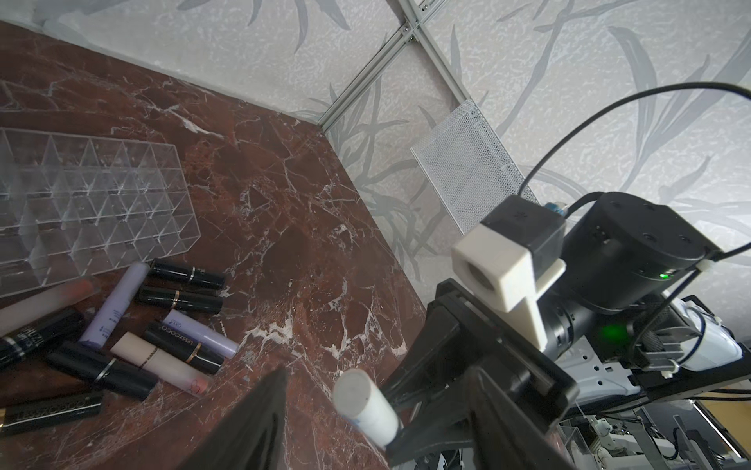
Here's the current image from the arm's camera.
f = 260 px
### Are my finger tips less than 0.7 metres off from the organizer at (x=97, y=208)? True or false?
true

